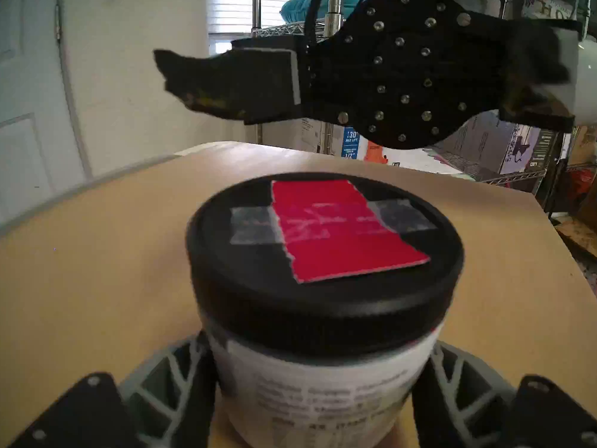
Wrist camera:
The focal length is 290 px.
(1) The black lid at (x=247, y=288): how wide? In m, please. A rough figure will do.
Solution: I'd say 0.06 metres.
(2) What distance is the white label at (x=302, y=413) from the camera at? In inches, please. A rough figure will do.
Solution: 3 inches or so.
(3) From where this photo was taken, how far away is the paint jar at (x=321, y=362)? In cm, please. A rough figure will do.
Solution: It's roughly 6 centimetres from the lens.
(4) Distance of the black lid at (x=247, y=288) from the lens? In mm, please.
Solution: It's roughly 56 millimetres from the lens.
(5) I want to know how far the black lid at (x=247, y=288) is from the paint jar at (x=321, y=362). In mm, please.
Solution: approx 22 millimetres
